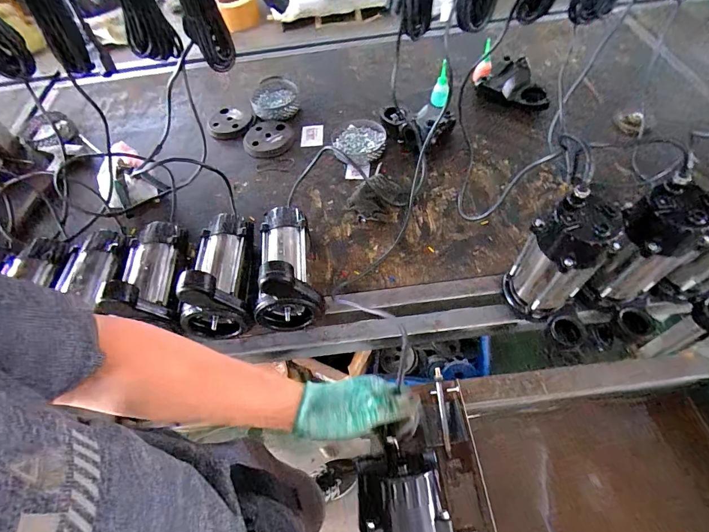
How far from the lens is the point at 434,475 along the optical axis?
38.1 cm

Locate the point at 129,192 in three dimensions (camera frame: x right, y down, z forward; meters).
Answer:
(-0.532, -0.173, 0.888)

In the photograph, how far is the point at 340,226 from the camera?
2.703 ft

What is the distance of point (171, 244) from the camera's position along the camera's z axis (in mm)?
715

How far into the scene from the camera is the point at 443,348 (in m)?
1.336

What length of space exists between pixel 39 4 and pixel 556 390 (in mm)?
954

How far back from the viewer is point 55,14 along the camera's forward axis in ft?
1.737

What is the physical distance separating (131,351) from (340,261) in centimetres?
44.3

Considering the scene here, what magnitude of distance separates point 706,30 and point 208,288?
5.894 ft

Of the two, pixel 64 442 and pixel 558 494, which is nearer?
pixel 64 442

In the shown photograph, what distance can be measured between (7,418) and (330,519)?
4.142 ft

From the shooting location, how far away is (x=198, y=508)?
1.006 ft

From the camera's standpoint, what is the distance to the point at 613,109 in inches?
39.69

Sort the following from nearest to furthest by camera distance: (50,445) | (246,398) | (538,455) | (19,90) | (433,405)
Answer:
(50,445)
(246,398)
(433,405)
(538,455)
(19,90)

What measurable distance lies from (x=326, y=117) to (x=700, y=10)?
1.358 meters

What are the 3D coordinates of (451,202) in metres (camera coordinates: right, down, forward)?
(0.217, -0.143, 0.836)

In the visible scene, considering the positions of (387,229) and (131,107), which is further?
(131,107)

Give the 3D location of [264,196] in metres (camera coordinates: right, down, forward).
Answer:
(-0.215, -0.165, 0.892)

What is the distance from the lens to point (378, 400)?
40.9 cm

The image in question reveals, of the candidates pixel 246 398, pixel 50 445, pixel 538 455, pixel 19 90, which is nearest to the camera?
pixel 50 445

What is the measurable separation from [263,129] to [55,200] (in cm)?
49.5

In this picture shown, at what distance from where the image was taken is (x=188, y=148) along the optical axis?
1053mm

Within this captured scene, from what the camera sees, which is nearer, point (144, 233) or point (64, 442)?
point (64, 442)
